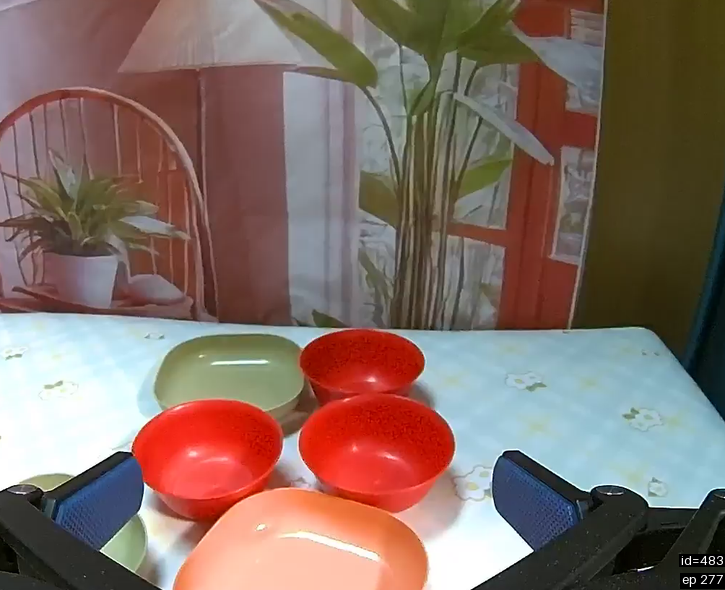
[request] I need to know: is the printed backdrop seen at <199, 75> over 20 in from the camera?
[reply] yes
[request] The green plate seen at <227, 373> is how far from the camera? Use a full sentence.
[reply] The scene depth at the green plate seen at <227, 373> is 21.9 in.
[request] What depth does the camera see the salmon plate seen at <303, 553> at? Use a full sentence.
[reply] The scene depth at the salmon plate seen at <303, 553> is 13.5 in.
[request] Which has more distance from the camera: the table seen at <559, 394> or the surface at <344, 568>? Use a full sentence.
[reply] For the surface at <344, 568> versus the table seen at <559, 394>, the deeper object is the table seen at <559, 394>.
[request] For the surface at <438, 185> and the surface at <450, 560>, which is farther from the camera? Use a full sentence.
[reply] Of the surface at <438, 185> and the surface at <450, 560>, the more remote from the camera is the surface at <438, 185>.
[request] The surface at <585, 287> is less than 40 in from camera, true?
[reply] yes
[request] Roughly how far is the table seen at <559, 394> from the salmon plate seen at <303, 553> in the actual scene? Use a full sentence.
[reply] Measured in 3D, the distance from the table seen at <559, 394> to the salmon plate seen at <303, 553> is 12.8 in.
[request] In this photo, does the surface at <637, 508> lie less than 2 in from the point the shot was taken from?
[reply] no
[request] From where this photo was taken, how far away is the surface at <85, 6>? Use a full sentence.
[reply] In this image, the depth of the surface at <85, 6> is roughly 23.2 in.
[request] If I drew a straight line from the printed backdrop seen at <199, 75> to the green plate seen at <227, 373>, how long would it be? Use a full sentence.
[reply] Between the printed backdrop seen at <199, 75> and the green plate seen at <227, 373>, the distance is 14.8 in.
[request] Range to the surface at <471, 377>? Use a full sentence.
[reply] The depth of the surface at <471, 377> is 22.5 in.
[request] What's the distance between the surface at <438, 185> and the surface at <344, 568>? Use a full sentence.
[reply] The vector from the surface at <438, 185> to the surface at <344, 568> has a length of 18.5 in.
